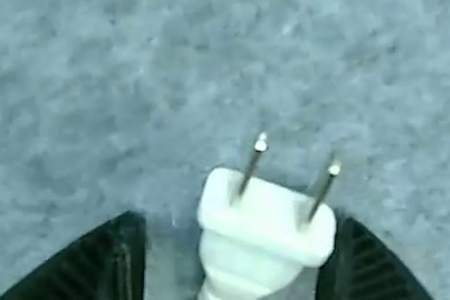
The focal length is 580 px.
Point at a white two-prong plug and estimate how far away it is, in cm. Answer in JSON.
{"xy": [262, 231], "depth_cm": 10.6}
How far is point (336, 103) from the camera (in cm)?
10.1
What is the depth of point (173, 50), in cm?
9.5
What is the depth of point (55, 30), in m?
0.09
